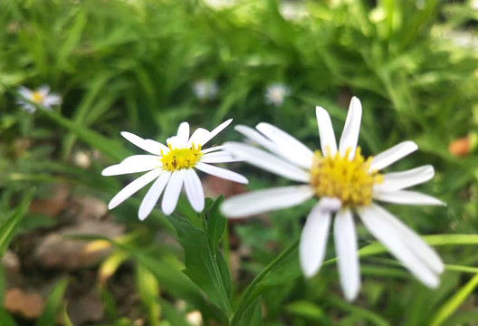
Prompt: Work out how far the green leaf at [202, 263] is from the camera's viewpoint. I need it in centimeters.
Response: Close to 9.6 cm.

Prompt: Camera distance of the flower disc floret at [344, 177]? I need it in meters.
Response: It's 0.087 m away.

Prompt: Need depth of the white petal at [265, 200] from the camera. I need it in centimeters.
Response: Estimated at 7.7 cm.

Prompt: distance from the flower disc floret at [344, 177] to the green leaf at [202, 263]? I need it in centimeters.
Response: Just about 2.5 cm.

